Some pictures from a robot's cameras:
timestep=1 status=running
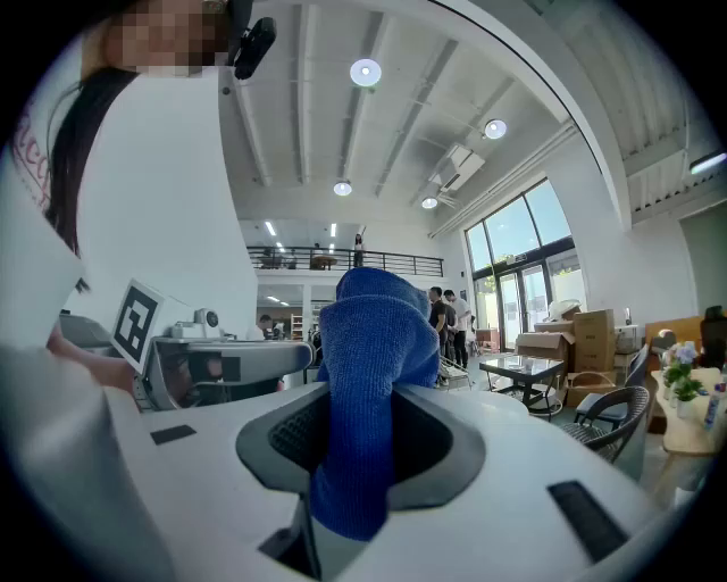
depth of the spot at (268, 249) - 560cm
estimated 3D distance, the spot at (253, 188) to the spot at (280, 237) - 258cm
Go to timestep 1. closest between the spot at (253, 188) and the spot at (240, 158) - the spot at (240, 158)
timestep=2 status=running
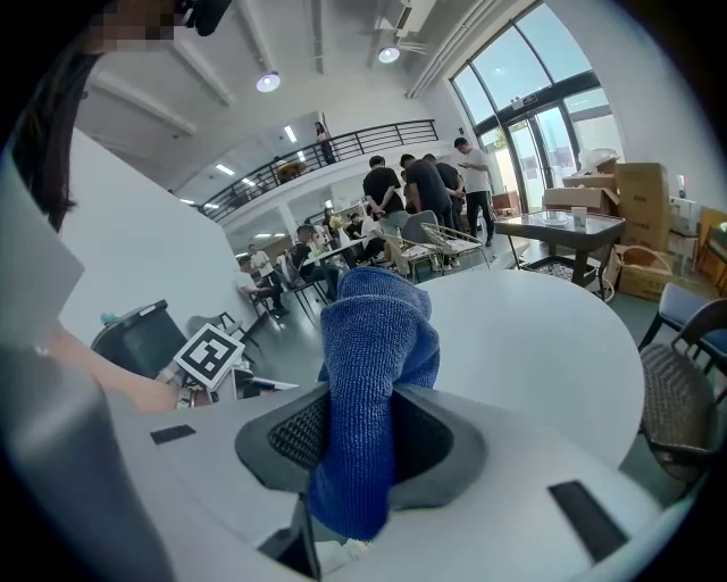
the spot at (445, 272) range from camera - 210cm
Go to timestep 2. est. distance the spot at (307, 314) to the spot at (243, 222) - 377cm
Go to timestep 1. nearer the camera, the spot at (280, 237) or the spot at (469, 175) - the spot at (469, 175)
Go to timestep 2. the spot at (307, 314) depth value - 259cm
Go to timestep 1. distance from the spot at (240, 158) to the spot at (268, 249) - 335cm
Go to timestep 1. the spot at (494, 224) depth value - 457cm
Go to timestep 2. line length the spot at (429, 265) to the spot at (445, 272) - 42cm
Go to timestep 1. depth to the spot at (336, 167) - 515cm
